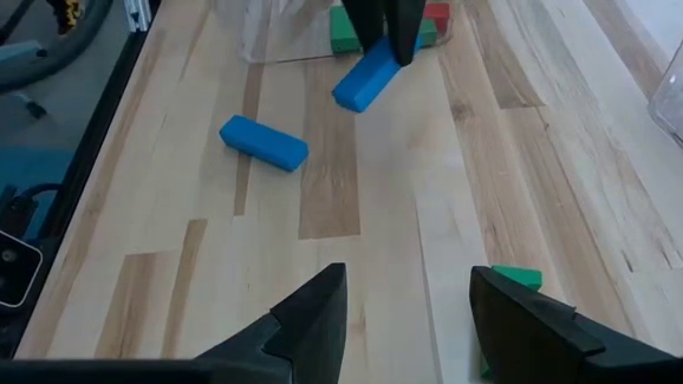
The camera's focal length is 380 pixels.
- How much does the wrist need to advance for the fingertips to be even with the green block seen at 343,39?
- Approximately 0.323 meters
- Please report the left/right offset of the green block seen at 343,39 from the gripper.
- Left by 0.045 meters
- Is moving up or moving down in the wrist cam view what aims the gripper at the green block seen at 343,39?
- Up
